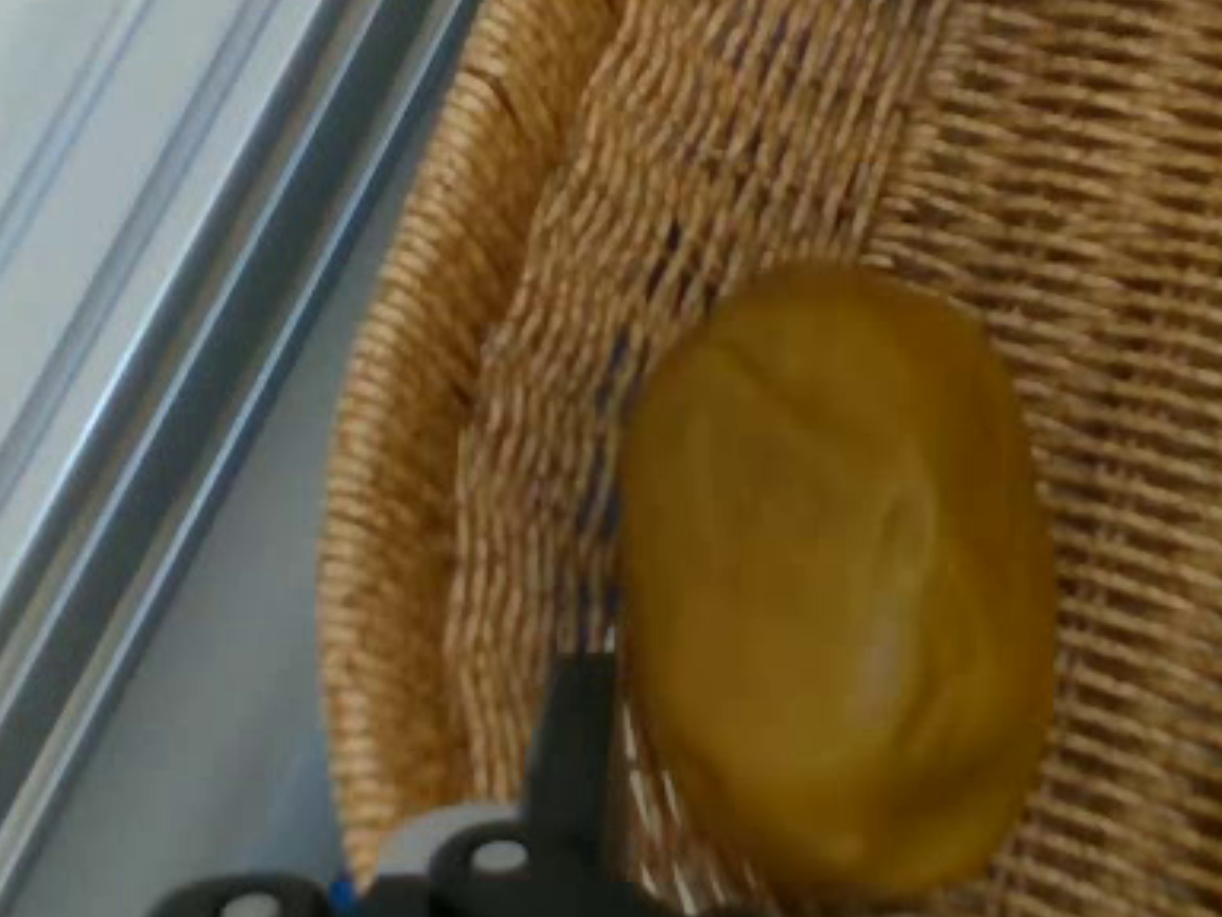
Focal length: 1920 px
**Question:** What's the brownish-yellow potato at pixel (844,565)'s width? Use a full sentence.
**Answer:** Width-wise, the brownish-yellow potato at pixel (844,565) comes in at 5.9 centimeters.

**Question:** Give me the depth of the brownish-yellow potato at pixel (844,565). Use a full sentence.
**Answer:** The brownish-yellow potato at pixel (844,565) appears at a camera distance of 24.6 centimeters.

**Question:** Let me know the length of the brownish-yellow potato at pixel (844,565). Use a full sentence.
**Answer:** The physical length of the brownish-yellow potato at pixel (844,565) comes to roughly 8.7 centimeters.

